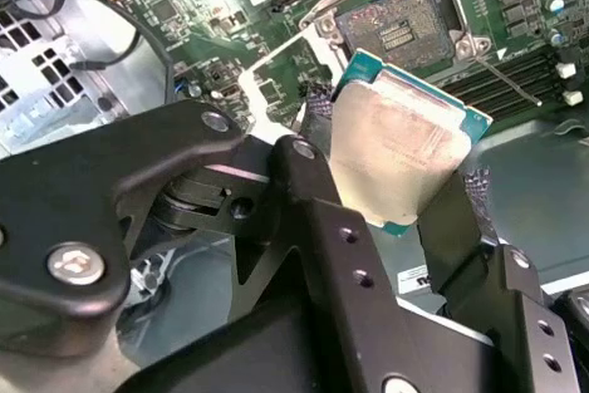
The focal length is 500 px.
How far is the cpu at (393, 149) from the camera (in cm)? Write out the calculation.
Real span ≈ 3.9 cm
Opposite edges: (332, 116), (445, 177)
Apparent span = √((445 - 332)² + (177 - 116)²) = 128 px
Distance from the camera = focal length · real span / apparent span = 500 · 3.9 / 128 = 15.2 cm
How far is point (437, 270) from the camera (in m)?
0.138
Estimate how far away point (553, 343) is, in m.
0.090
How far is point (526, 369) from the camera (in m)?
0.080
